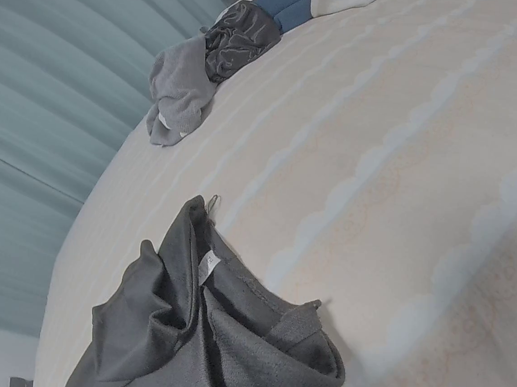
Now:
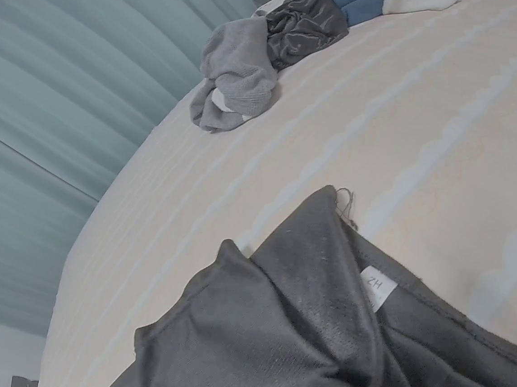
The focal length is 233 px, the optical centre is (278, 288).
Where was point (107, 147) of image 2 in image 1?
[88, 153]
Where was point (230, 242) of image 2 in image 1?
[147, 241]
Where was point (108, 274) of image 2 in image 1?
[86, 273]
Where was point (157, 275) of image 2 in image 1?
[114, 271]
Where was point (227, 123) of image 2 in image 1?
[170, 140]
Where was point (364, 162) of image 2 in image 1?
[235, 173]
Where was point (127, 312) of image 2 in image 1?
[96, 301]
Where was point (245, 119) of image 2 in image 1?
[182, 136]
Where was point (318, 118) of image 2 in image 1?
[223, 136]
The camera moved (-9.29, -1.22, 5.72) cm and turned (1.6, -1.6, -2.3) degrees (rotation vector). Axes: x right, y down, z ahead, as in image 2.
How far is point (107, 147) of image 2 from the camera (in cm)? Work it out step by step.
In image 1: (88, 153)
Lens distortion: too large to triangulate
Depth ≈ 105.3 cm
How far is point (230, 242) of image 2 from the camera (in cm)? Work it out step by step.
In image 1: (147, 241)
Lens distortion: too large to triangulate
Depth ≈ 18.8 cm
